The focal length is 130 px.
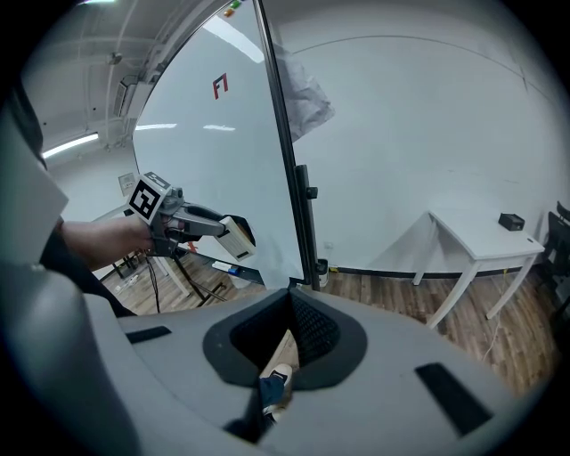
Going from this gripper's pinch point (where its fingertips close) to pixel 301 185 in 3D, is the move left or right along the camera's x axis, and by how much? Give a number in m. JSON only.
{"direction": "right", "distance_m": 0.034}

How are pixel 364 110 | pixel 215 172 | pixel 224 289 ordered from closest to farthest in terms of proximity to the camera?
pixel 215 172
pixel 364 110
pixel 224 289

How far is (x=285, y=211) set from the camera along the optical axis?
1.013 feet

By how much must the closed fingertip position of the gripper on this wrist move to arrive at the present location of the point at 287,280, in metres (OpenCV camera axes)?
(0.006, 0.114, 0.280)

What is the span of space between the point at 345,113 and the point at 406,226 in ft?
3.385

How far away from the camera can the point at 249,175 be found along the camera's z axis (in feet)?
0.989

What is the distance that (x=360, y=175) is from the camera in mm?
929

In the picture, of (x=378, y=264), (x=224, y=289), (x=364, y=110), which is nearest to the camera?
(x=364, y=110)

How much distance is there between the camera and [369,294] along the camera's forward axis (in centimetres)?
109.7

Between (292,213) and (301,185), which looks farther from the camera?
(292,213)

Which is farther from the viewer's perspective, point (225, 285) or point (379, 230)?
point (225, 285)

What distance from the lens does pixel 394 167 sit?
79.7 cm

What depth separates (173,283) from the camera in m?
1.657

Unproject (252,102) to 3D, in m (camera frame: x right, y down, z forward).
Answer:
(-0.074, -0.258, 0.220)

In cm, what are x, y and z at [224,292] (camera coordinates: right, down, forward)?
(-74.6, 79.8, 141.7)

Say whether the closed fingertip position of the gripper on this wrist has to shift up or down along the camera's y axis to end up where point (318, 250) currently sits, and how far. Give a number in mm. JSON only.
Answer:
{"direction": "down", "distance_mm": 217}

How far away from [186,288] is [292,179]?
7.124 feet

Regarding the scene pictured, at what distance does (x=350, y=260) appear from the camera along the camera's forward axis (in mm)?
1298

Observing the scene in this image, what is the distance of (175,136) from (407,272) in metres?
1.960

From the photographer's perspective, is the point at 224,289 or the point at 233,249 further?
the point at 224,289

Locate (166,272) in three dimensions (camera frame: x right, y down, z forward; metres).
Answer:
(-2.162, 0.846, 1.837)

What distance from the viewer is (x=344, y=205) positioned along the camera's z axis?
3.557 feet

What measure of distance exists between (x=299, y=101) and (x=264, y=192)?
0.213m

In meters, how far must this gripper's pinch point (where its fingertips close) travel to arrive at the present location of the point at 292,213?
0.214

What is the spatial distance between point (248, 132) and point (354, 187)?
965mm

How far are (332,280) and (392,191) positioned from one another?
1.029 meters

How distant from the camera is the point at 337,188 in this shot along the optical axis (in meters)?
1.046
